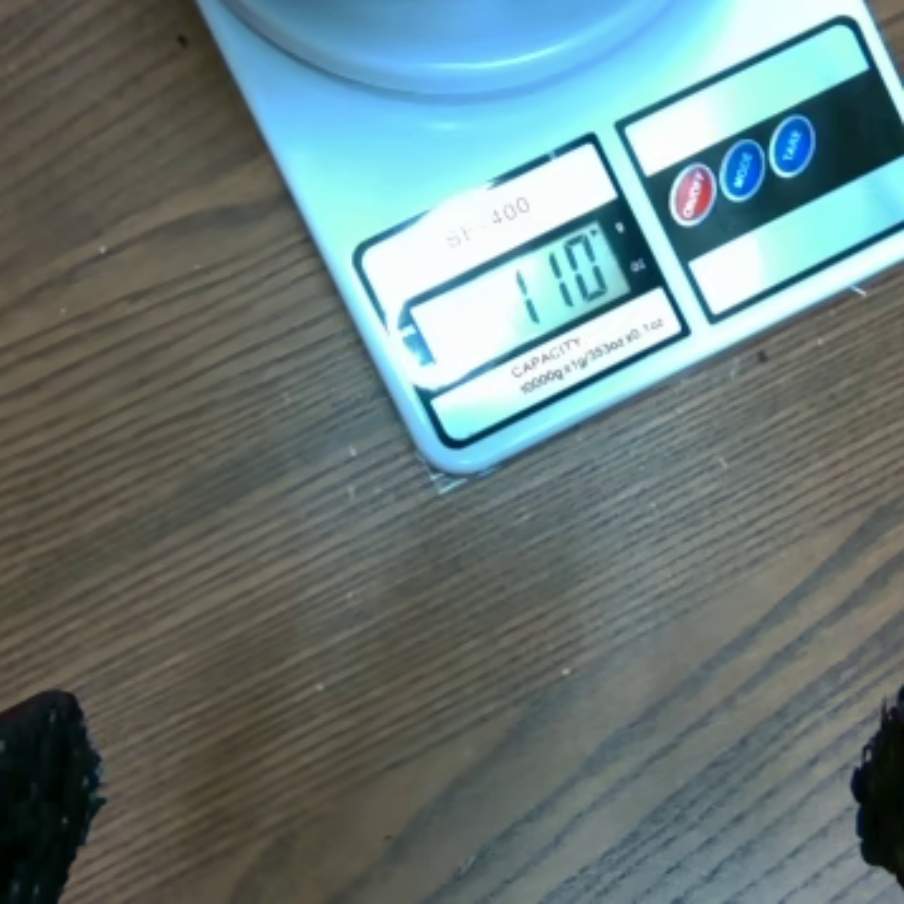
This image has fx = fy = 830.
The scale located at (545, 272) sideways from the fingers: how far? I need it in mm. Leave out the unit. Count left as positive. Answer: -12
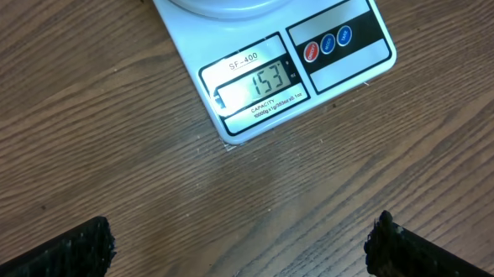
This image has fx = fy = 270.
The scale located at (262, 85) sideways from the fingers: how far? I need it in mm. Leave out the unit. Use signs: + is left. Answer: -13
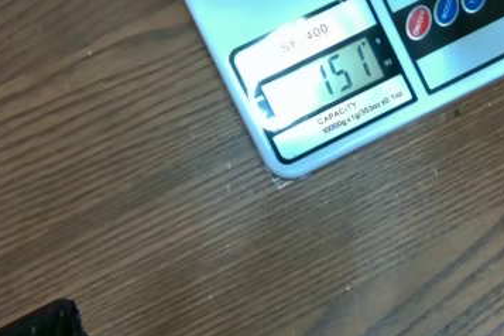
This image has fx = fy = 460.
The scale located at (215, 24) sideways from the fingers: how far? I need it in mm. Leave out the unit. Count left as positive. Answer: 41
